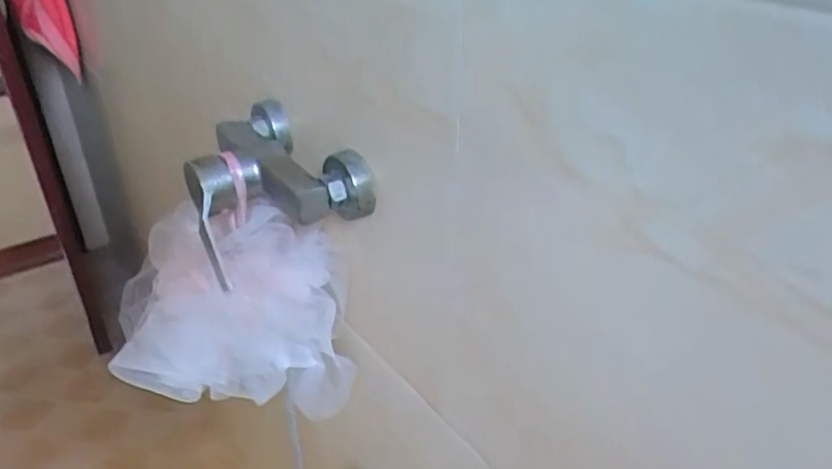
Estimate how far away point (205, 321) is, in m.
0.54
